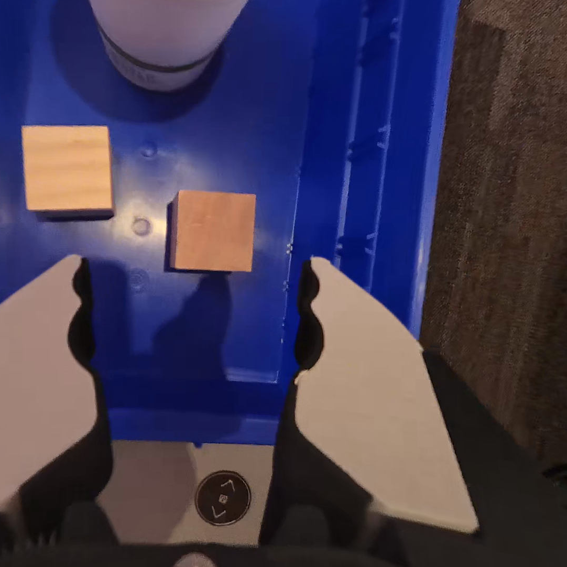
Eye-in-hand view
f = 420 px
I want to know how far the browner cube at (x=213, y=230) is from the pale cube at (x=68, y=172). In millimetres, please. A rough figure will do.
Answer:
74
I want to know how far the round black button at (x=222, y=497) is from the spot at (x=86, y=133). In millimetres, please. A rough figure will do.
Answer:
222
I want to know how far the spot at (x=267, y=139) is from the spot at (x=30, y=154). In millimetres, please. A rough figure will do.
Answer:
133
I want to know how far the spot at (x=240, y=381) is from the spot at (x=51, y=200). In millimetres, please. A rough figure will do.
Answer:
147
